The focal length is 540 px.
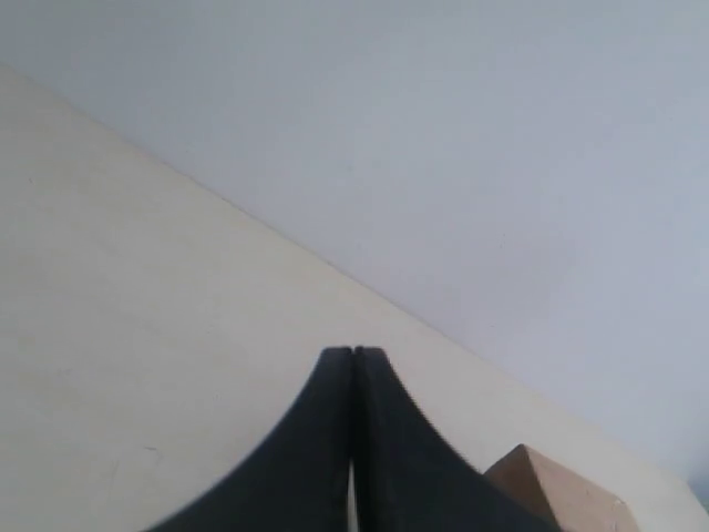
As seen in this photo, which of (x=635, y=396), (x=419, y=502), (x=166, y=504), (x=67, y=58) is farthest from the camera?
(x=635, y=396)

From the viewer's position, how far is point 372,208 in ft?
2.346

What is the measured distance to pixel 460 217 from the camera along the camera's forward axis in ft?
2.396

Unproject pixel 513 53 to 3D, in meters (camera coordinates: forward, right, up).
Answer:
(0.631, 0.185, 0.215)

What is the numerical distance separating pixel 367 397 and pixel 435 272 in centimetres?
68.7

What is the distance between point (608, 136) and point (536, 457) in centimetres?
43.4

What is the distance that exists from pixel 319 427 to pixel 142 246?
454 millimetres

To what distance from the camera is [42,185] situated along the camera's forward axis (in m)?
0.476

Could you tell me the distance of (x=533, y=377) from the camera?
881 mm

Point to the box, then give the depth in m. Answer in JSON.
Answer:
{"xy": [559, 488], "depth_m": 0.406}

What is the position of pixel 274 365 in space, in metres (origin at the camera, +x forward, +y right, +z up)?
(0.482, -0.069, -0.110)

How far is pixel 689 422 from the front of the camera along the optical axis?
0.953m

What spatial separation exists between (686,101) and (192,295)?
24.13 inches

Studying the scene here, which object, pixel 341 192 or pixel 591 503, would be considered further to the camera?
pixel 341 192

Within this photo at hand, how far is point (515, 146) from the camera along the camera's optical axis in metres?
0.686

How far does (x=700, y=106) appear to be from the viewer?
0.668 m

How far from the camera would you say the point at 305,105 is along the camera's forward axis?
64.4cm

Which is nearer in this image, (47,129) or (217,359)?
(217,359)
